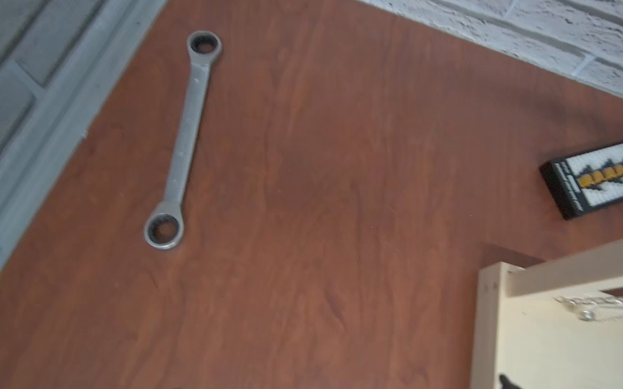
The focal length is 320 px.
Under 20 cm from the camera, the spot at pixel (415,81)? no
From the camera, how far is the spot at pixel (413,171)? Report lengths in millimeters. 351 mm
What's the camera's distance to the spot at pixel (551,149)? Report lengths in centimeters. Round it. 37 cm
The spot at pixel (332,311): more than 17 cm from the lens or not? yes
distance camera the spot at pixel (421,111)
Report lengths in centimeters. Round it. 38 cm
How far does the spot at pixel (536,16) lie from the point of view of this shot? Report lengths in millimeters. 415 mm
